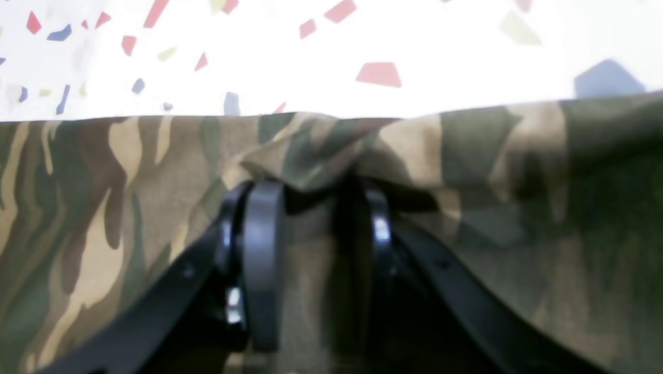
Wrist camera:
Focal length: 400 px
I need the actual distance from point 570,182 to point 171,89, not the on-screen one. Answer in cm. Digits only. -> 15.5
Give me the direct distance from point 549,319 to point 442,30. Answer in cm. Digits only. -> 8.9
Tell me how far into the scene point 570,182 sits, measured from the camera. Answer in cm. Digits only. -> 9.3
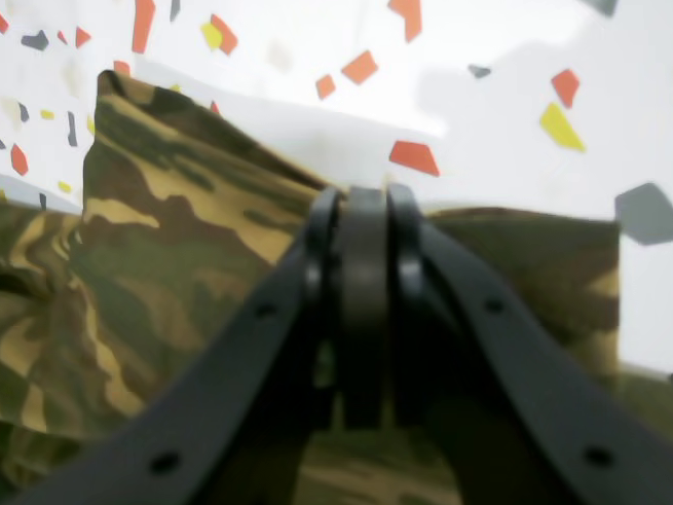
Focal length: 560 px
I need the actual distance from point 652,365 to the T-shirt @ 170,205, not the on-screen one. Answer in cm. Digits only. -> 13.2
Give me the direct distance from point 234,347 to point 208,66. Answer in cm. Digits only. -> 11.4
Tell me how far into the scene point 503,195 sits, measured from the camera. Answer in cm. Digits only. -> 12.7
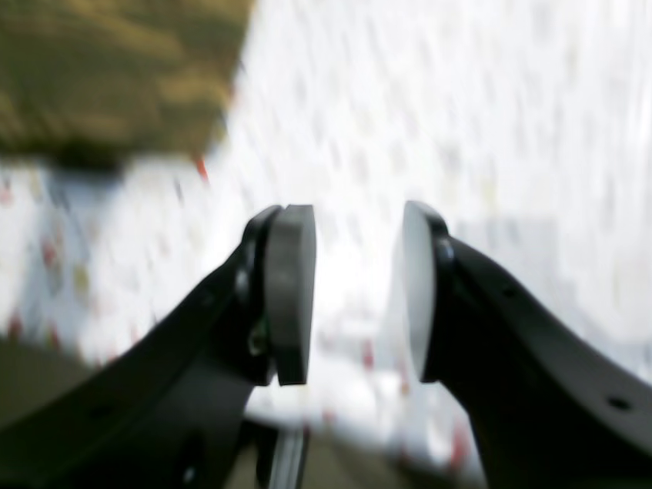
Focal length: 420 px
I need the actual distance from the shirt @ 107,63 to point 18,99, not the on-screen one. Answer in cm. Digits only. -> 7.6
Give me the direct distance from point 114,136 to point 198,432. Answer in cm. Digits only. -> 29.9
Tell me how far into the scene the shirt @ 107,63 sits, measured from the camera. Answer in cm. Digits only. -> 32.9
